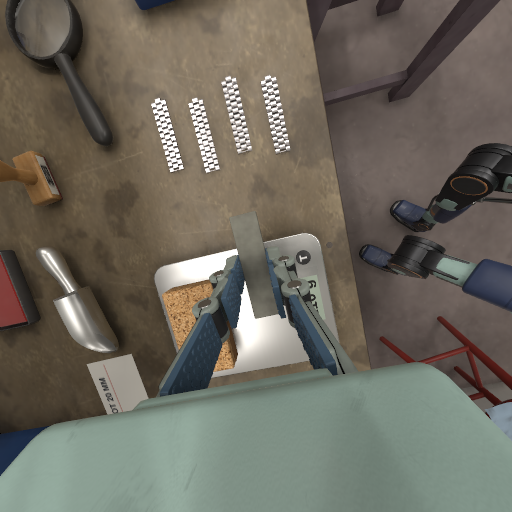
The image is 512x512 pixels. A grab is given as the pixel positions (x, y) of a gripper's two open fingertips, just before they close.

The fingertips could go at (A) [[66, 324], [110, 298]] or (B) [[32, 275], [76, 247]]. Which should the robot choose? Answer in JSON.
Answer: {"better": "A", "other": "off_balance"}

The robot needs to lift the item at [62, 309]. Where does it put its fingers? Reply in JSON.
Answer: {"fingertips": [[59, 316], [110, 292]]}

